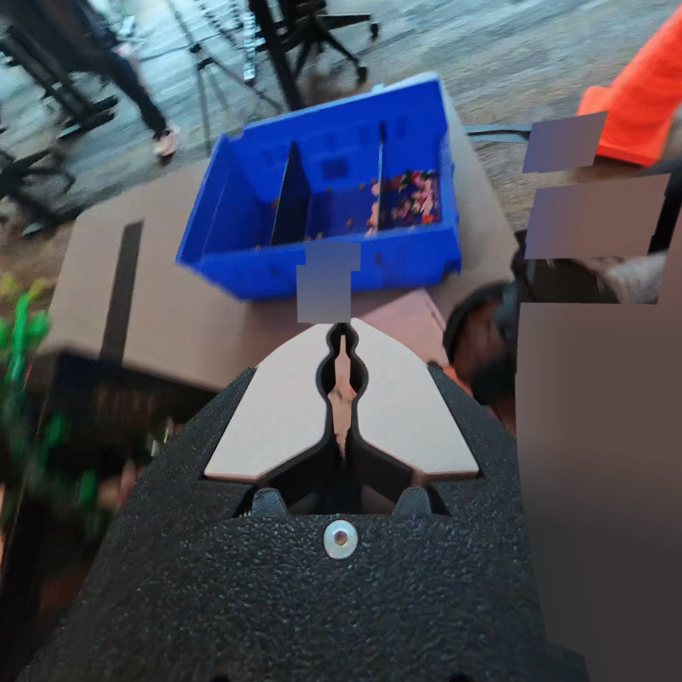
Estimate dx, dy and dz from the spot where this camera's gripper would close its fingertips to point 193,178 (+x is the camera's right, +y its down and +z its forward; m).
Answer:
(-0.287, -0.308, 0.413)

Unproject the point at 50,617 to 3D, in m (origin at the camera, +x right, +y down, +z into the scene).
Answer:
(-0.157, 0.149, 0.155)

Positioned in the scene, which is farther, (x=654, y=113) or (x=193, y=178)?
(x=654, y=113)

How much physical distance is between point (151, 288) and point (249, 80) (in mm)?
2280

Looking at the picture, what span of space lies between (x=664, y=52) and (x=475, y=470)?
5.024 ft

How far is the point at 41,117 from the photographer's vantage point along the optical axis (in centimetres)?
270.0

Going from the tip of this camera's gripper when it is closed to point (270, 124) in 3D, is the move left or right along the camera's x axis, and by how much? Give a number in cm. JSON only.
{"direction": "left", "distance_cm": 9.2}

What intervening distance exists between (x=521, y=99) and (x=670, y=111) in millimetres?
571

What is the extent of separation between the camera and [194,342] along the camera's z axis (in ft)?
1.354

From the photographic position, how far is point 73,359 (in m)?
0.198

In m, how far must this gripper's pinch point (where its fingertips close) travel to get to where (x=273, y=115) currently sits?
2.192

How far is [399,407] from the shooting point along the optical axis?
0.080 meters

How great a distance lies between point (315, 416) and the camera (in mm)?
78

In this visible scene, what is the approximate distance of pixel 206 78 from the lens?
2.183 metres

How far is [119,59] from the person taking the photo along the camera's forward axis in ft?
5.484

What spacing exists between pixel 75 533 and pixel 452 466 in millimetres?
207

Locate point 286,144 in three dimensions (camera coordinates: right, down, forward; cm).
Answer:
(-7.5, -27.1, 39.5)

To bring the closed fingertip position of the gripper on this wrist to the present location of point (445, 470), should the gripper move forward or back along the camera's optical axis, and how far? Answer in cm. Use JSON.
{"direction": "back", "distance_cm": 8.0}

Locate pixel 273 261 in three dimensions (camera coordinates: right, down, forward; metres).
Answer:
(-0.070, -0.082, 0.296)

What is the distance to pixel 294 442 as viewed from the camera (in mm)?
71

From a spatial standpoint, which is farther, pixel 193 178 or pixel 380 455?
pixel 193 178

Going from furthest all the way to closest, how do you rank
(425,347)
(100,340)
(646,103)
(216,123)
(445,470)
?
(216,123), (646,103), (100,340), (425,347), (445,470)

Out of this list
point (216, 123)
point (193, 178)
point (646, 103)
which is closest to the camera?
point (193, 178)

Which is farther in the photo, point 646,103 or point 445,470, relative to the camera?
point 646,103

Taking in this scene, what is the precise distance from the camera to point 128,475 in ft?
0.696

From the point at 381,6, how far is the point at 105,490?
2.896 metres

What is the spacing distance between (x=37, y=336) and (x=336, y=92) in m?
2.127
